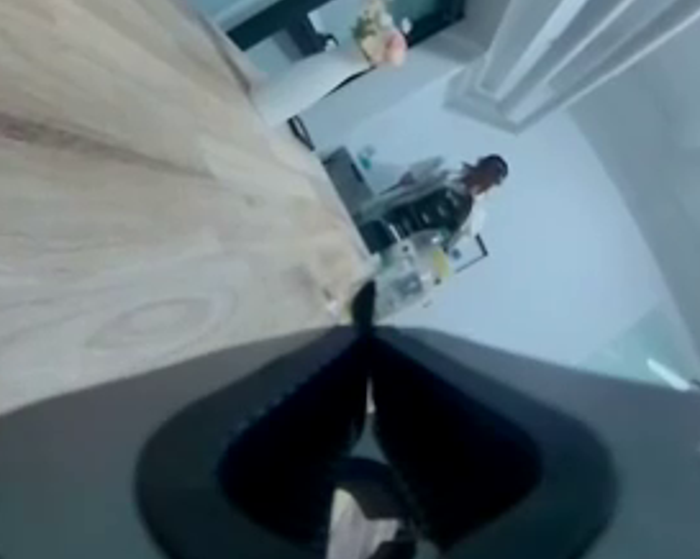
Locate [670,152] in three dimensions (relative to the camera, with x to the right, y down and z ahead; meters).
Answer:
(3.090, -0.995, 2.968)

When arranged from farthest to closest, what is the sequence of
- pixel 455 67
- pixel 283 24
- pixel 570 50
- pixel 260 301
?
pixel 455 67 > pixel 570 50 > pixel 283 24 > pixel 260 301

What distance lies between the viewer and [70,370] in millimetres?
161

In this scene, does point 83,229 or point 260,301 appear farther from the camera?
point 260,301

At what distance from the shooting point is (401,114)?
2.530m

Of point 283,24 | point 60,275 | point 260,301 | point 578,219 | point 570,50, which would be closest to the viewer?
point 60,275

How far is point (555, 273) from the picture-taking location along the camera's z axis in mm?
3432

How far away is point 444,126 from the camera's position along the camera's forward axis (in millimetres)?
3124

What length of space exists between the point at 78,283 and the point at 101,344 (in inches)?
1.30

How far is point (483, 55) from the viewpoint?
206.9cm

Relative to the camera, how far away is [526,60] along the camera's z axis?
6.697 feet

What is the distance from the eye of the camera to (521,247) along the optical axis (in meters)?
3.368

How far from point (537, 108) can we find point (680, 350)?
10.557 feet

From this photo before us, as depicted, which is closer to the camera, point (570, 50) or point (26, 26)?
point (26, 26)

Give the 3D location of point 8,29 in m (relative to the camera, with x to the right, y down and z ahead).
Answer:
(-0.221, -0.137, 0.165)

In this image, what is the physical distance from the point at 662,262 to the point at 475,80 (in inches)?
105.16

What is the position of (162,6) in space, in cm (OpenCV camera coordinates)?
(-28.4, -37.7, 43.9)

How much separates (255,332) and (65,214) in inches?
7.38

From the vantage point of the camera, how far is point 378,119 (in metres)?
2.337

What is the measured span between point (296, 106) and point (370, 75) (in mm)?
1715

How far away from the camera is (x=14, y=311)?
14.2 centimetres

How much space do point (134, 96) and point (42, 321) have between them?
23.5cm
